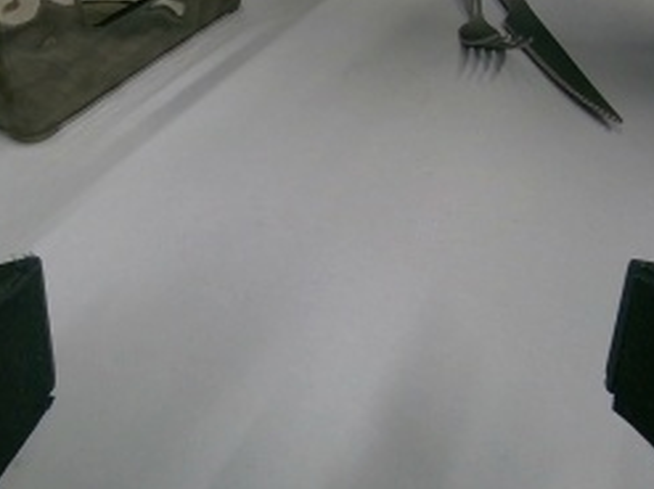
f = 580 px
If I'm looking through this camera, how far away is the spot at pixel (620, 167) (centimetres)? The spot at pixel (620, 167) sits about 24.8 cm away.
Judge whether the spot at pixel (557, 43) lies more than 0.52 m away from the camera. no
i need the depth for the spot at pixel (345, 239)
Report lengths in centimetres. It's roughly 19.9 cm from the lens.
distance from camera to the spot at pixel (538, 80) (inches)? 11.3 in, roughly.
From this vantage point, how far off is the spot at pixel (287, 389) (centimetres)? 15.8 cm or so.
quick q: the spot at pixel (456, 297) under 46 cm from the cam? yes
